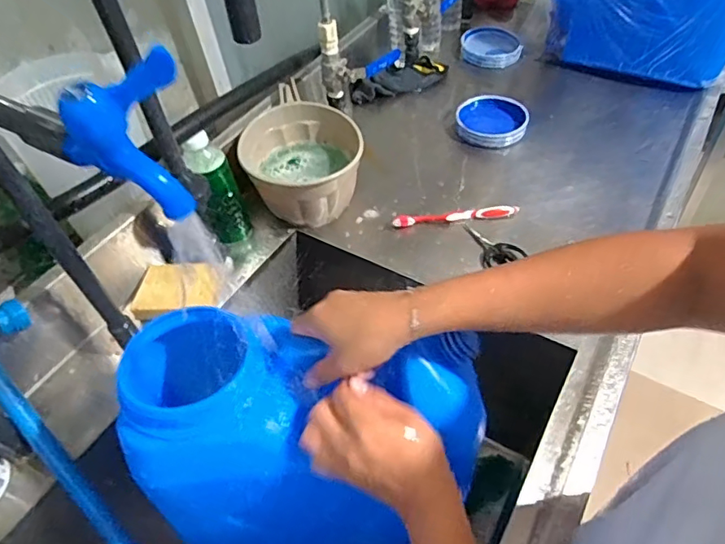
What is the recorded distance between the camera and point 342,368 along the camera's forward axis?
42.0cm

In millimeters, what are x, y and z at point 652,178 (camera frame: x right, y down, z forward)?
(446, -143, 772)

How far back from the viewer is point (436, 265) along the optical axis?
705 millimetres

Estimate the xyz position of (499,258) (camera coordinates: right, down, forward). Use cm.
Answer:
(18.6, -1.8, 69.1)

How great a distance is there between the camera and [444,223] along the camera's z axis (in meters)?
0.742

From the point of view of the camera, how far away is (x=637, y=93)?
911 millimetres

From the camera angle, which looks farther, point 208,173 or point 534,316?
point 208,173

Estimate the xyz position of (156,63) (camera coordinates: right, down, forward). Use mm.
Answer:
(-113, -115, 292)

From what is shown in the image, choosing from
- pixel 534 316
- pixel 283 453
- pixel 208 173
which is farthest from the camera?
pixel 208 173

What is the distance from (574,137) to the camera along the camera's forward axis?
0.847 metres

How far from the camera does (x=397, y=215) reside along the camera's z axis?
0.756 meters

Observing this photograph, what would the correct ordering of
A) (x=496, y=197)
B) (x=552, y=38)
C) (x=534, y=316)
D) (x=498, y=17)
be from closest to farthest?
(x=534, y=316) → (x=496, y=197) → (x=552, y=38) → (x=498, y=17)

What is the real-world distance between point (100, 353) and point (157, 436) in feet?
0.942

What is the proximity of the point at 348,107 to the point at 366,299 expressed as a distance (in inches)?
19.42

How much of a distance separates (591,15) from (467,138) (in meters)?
0.315

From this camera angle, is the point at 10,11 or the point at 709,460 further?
the point at 10,11

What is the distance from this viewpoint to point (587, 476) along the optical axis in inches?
20.58

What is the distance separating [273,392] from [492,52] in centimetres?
85.7

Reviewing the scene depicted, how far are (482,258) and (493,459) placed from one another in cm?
36.0

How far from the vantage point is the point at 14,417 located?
542 millimetres

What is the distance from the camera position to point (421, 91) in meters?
0.984

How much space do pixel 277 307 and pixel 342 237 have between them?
136 mm

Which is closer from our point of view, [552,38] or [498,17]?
[552,38]
